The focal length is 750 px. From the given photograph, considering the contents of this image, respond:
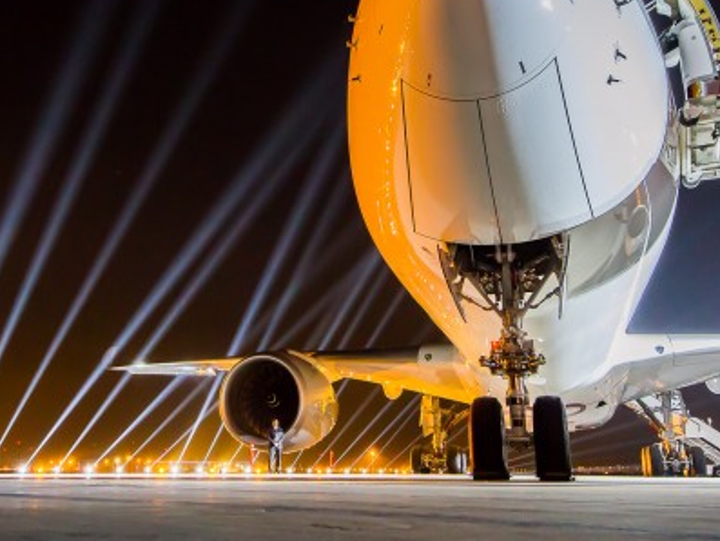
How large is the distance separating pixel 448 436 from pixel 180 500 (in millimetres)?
13278

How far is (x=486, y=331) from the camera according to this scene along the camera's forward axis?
26.6 feet

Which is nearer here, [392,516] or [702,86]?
[392,516]

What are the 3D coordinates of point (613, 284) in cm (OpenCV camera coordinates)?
(246, 13, 731)

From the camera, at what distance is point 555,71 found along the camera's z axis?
15.7 feet

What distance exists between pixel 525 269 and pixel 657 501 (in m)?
3.44

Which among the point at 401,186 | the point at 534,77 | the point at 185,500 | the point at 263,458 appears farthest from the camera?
the point at 263,458

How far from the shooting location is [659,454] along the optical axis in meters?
16.1

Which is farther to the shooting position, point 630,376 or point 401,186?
point 630,376

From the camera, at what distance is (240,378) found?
36.9 feet

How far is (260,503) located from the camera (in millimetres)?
2882

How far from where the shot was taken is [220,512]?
2.37m

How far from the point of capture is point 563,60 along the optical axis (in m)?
4.78

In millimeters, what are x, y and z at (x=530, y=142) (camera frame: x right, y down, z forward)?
(1152, -867, 5057)

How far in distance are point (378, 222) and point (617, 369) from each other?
5.87 m

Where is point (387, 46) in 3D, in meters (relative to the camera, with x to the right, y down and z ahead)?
(0.19, -1.55, 5.12)

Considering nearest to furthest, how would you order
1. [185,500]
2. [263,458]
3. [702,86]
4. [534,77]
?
[185,500]
[534,77]
[702,86]
[263,458]

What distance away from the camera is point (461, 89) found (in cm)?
484

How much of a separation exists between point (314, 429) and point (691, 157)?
642 centimetres

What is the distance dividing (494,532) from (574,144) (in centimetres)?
383

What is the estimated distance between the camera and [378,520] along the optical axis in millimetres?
2104

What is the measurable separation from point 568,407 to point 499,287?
605cm

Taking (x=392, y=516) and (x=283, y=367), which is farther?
(x=283, y=367)
